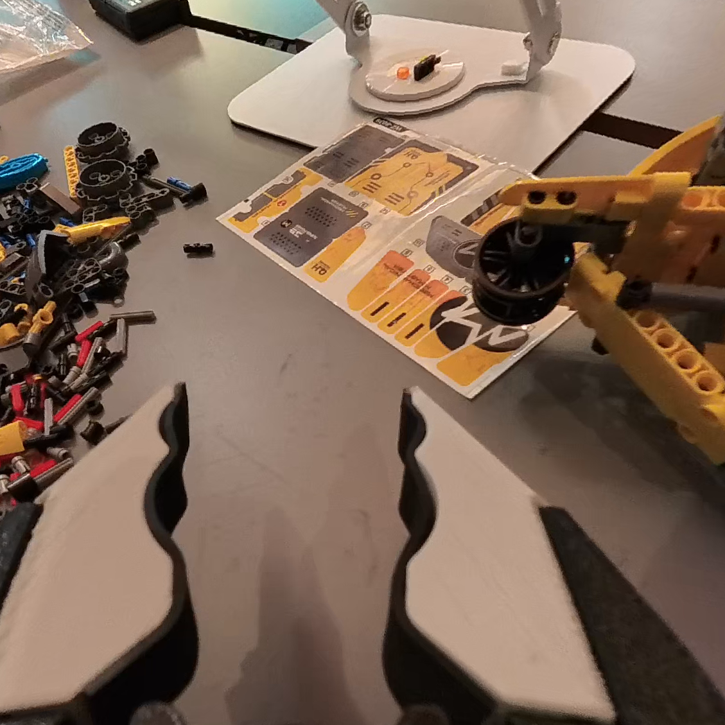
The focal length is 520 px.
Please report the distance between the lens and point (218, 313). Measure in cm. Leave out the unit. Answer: 26.0
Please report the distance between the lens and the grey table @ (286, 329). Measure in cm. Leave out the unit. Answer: 24.8
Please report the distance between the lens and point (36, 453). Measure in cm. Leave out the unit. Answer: 20.8
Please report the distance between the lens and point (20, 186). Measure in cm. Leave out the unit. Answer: 34.8
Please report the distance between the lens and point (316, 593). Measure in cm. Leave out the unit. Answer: 16.5
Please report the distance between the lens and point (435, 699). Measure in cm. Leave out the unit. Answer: 6.7
